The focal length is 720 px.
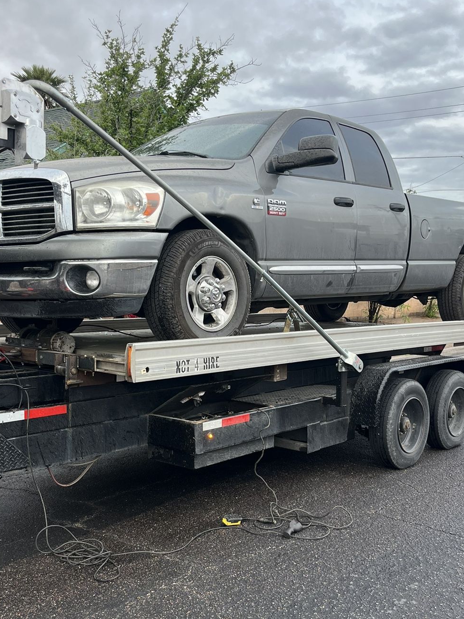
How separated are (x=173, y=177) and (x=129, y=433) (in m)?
1.68

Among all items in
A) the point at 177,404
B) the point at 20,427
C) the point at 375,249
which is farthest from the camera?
the point at 375,249

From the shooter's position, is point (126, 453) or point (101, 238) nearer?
point (101, 238)

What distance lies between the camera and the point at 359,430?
20.2ft

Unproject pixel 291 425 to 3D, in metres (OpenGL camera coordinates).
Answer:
(0.45, -0.88, -5.42)

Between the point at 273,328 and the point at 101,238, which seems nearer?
the point at 101,238

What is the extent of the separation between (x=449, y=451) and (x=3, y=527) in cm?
438

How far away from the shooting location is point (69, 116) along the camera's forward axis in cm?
1901

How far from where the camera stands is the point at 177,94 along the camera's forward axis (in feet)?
40.2

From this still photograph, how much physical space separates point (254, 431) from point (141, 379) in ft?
4.45

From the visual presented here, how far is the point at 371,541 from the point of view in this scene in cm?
462

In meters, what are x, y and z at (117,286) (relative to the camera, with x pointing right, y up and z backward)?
(-0.68, 0.13, -4.30)

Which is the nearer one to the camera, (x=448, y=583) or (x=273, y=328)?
(x=448, y=583)

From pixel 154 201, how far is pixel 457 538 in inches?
117

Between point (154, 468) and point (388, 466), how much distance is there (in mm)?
2069

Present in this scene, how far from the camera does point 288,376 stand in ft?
19.2

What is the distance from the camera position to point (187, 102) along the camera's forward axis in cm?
1216

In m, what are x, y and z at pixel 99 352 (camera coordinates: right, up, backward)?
(-0.78, -0.26, -4.23)

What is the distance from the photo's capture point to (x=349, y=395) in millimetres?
6167

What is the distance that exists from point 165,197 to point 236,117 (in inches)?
77.4

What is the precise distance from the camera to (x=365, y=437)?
631 cm

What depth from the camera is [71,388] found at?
4.30m

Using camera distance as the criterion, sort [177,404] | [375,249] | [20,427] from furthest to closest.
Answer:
[375,249] → [177,404] → [20,427]
